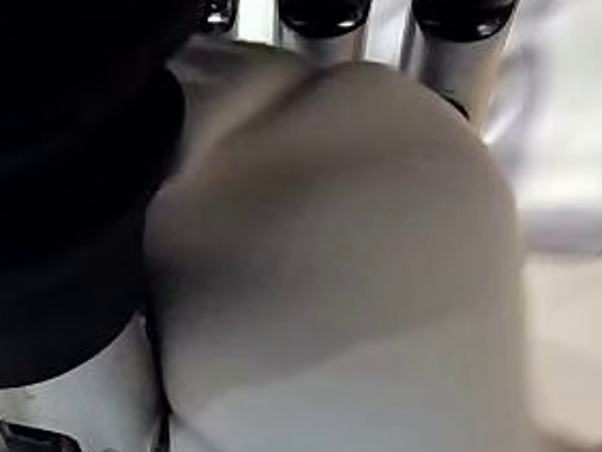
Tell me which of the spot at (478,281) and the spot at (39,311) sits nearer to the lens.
spot at (39,311)
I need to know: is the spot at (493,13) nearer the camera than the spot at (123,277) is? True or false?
false
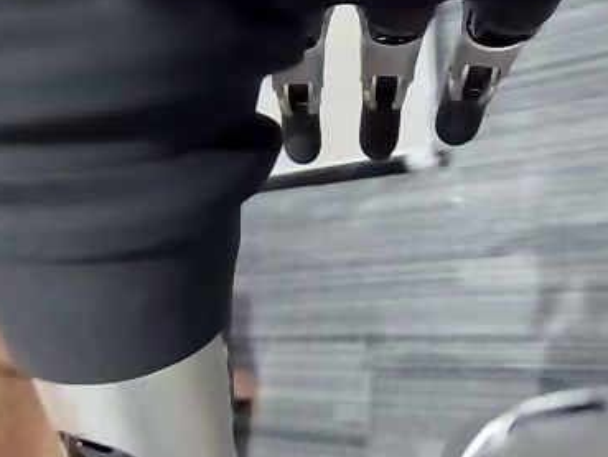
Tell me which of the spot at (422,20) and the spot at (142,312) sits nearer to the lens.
spot at (142,312)
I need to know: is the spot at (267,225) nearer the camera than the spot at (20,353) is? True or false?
false
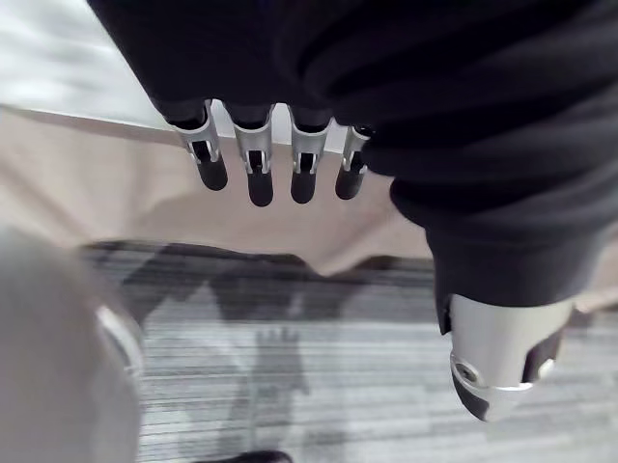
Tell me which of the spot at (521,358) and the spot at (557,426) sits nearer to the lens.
spot at (521,358)
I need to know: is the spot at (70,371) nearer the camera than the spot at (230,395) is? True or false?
true
